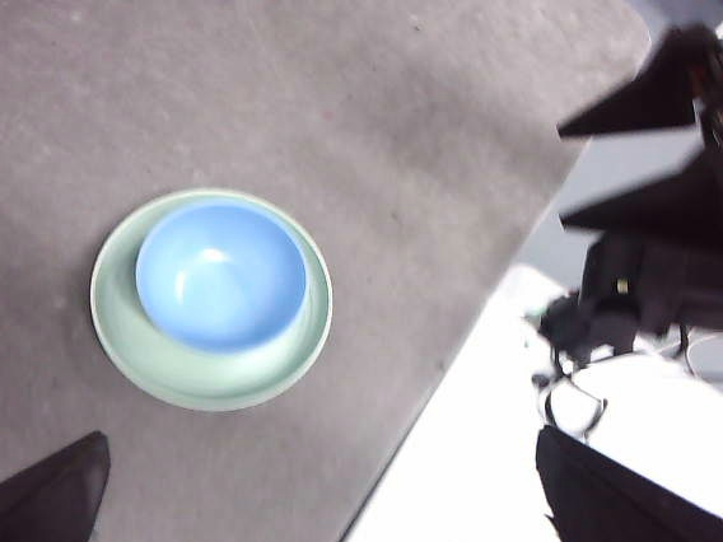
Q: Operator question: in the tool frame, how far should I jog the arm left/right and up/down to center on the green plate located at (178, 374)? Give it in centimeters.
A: left by 12.1 cm / down by 14.8 cm
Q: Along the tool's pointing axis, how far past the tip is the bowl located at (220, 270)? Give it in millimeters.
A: around 390 mm
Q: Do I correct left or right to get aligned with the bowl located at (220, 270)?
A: left
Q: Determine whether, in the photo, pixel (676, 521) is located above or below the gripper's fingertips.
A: below
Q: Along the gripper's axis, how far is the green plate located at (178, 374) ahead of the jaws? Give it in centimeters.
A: around 31.9 cm
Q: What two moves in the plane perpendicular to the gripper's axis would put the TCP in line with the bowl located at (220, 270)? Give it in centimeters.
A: left by 9.5 cm / down by 8.0 cm
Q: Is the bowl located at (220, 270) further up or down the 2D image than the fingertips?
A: up
